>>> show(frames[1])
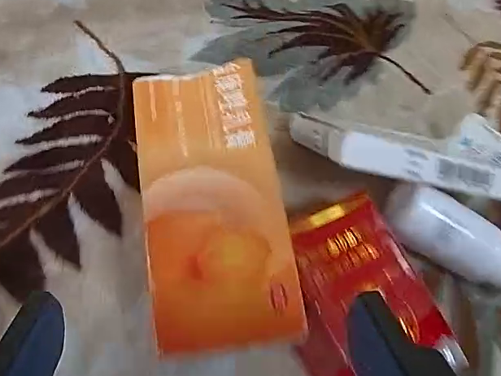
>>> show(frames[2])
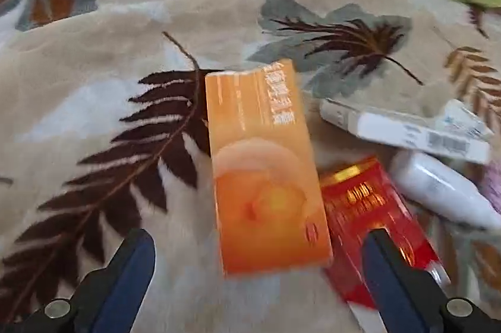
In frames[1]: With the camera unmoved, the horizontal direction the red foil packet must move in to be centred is left.
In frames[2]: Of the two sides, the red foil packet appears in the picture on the right.
